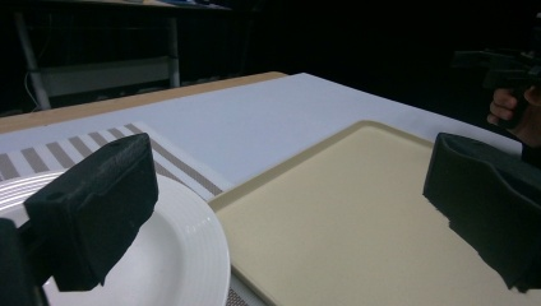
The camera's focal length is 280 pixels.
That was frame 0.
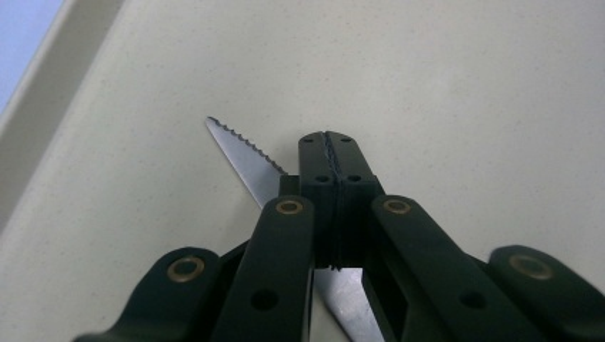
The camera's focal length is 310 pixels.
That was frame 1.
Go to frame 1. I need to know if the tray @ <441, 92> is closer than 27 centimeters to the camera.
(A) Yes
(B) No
A
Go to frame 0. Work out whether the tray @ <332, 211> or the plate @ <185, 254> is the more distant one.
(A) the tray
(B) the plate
A
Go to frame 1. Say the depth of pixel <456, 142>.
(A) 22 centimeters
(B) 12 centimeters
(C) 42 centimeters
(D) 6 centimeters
B
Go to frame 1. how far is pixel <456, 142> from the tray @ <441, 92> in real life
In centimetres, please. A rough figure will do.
2 centimeters
